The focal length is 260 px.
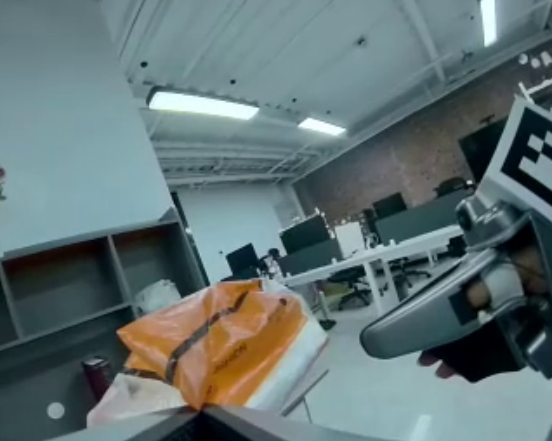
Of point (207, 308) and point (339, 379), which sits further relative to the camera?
point (339, 379)

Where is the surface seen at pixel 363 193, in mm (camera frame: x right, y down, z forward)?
(1782, -568, 5647)

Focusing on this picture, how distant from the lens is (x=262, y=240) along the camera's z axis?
4860 millimetres

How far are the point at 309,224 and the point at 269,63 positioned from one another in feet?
5.90

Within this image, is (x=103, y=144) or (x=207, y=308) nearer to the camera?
(x=207, y=308)

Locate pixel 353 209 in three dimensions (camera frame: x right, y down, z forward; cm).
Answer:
(160.5, -25.5, 576.4)

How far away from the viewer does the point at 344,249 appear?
2813 mm

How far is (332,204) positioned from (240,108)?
12.422ft

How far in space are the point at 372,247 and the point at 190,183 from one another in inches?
106.59

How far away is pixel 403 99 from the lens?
16.099ft

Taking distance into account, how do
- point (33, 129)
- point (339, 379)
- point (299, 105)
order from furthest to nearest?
1. point (299, 105)
2. point (339, 379)
3. point (33, 129)

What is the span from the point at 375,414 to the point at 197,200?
11.870 feet

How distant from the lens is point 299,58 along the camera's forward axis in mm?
2927

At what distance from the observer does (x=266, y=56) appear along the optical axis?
8.841 feet

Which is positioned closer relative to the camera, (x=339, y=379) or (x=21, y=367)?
(x=21, y=367)

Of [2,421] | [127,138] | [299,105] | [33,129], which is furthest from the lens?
[299,105]

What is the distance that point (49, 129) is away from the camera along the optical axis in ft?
2.40

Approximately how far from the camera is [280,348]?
0.14 meters

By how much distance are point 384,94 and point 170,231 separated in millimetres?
4739

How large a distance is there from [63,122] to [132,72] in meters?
1.52

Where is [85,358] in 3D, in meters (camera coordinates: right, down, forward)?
(-0.529, 0.386, 0.540)

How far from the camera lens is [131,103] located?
1067mm

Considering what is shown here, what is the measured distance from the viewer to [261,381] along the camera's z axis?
0.12 meters
